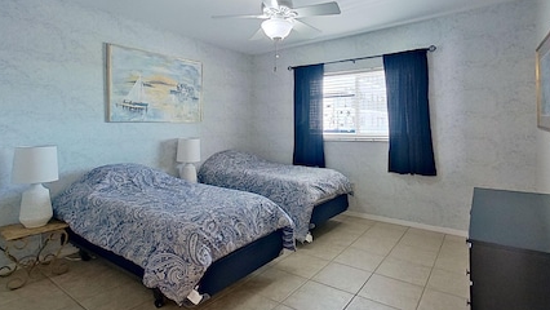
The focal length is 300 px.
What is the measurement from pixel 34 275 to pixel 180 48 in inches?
112

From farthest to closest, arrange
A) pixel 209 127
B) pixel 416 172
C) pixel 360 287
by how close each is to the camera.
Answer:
pixel 209 127, pixel 416 172, pixel 360 287

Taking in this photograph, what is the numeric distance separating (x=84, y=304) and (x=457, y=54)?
13.5 feet

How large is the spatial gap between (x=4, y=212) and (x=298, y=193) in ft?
8.60

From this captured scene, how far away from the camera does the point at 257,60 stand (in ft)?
16.4

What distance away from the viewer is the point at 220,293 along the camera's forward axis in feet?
7.27

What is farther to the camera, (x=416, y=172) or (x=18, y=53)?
(x=416, y=172)

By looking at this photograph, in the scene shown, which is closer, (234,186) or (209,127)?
(234,186)

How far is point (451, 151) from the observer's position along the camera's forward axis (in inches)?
129

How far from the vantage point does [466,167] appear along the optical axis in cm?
317

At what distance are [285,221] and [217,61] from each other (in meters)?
2.91

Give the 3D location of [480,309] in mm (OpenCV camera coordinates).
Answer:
(827, 620, 1117)

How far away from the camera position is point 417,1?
116 inches

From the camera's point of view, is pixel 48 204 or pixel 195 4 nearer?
pixel 48 204

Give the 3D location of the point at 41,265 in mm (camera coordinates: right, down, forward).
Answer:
(-2062, 991, 2682)

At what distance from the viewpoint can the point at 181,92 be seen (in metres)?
3.89

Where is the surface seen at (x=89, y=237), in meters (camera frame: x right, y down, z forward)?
(-1.48, 0.67, 2.42)

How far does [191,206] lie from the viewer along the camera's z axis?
237 cm

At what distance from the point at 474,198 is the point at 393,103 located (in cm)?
193

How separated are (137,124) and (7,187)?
4.24ft

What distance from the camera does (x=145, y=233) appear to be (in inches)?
82.3

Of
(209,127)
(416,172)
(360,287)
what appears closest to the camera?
(360,287)

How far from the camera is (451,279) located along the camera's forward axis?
229 centimetres
